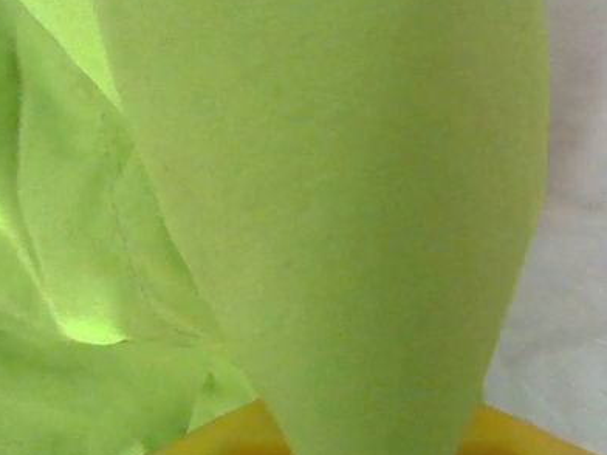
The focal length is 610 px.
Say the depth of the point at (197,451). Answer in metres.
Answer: 0.072
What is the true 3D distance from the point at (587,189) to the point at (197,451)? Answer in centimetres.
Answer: 10.4
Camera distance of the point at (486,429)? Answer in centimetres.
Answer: 7.3
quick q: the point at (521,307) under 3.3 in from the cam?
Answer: No
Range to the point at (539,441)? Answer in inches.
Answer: 2.7
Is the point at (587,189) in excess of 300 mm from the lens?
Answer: No
